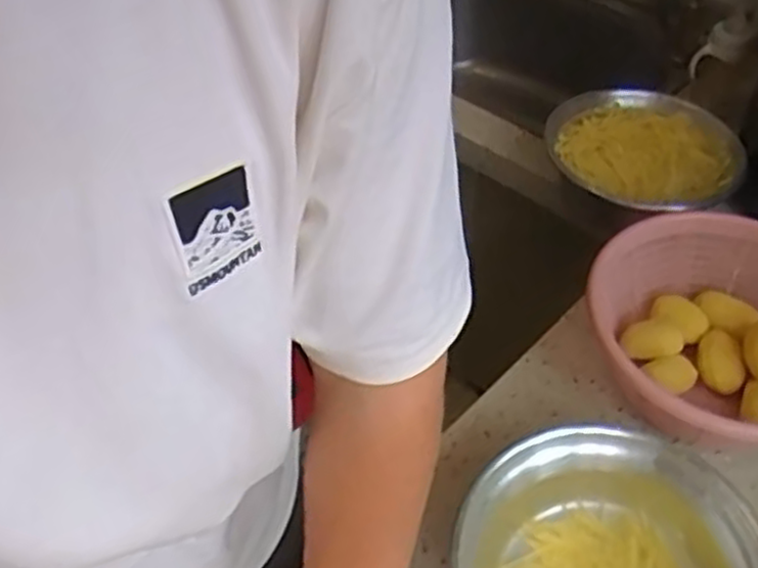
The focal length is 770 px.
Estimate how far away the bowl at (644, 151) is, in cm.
99.0
